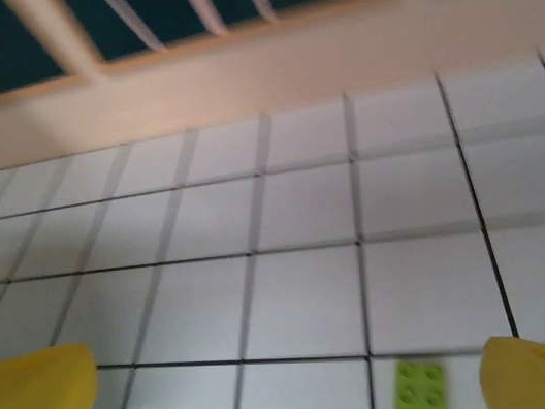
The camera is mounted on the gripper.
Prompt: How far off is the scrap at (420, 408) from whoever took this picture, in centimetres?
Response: 26.1 centimetres

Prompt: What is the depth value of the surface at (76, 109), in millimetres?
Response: 519 millimetres

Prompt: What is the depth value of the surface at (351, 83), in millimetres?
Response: 459 millimetres

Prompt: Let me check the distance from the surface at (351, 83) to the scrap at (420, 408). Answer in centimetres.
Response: 33.4 centimetres

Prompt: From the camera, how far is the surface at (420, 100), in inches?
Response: 17.2 inches

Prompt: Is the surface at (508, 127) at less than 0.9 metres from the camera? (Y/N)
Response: Y

